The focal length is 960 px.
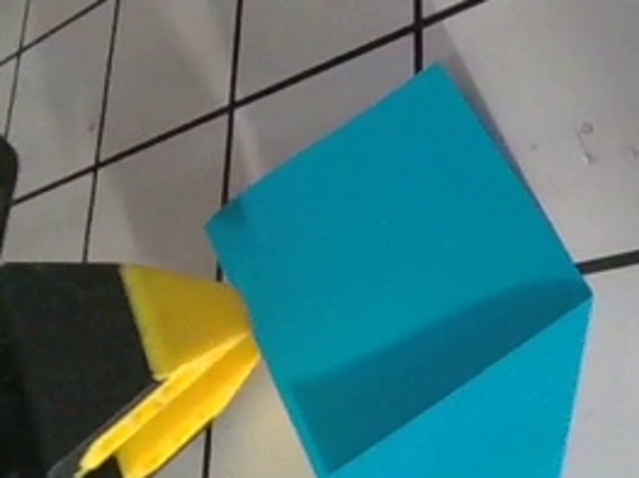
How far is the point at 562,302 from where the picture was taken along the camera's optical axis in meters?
0.26

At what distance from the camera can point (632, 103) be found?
0.867 feet

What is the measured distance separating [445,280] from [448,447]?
0.05 m

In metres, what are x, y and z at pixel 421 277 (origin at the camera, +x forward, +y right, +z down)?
(0.290, 0.031, 0.012)

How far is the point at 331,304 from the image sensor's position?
304mm

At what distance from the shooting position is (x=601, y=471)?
244 millimetres

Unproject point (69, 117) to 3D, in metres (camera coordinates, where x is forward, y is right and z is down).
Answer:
(0.500, -0.129, -0.063)

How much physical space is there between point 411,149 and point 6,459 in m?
0.15

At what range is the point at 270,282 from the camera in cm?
32.1

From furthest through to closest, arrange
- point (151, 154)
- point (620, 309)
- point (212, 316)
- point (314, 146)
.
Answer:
point (151, 154) > point (314, 146) > point (212, 316) > point (620, 309)

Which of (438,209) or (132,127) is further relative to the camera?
(132,127)

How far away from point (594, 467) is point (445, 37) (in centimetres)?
15.1

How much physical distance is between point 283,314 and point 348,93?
89 millimetres

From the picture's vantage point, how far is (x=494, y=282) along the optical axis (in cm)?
27.6

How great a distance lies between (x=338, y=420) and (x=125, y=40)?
0.27 meters

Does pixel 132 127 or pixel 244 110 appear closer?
pixel 244 110

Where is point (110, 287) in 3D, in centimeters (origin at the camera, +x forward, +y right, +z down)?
(26.5, -5.7, 1.3)

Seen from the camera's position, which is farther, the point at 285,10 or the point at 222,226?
the point at 285,10

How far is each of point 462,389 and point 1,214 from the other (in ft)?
0.56

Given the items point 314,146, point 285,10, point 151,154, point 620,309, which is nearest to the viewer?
point 620,309

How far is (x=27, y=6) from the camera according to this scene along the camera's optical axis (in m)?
0.57

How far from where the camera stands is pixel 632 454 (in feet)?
0.79

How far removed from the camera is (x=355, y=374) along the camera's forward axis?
29.0 cm
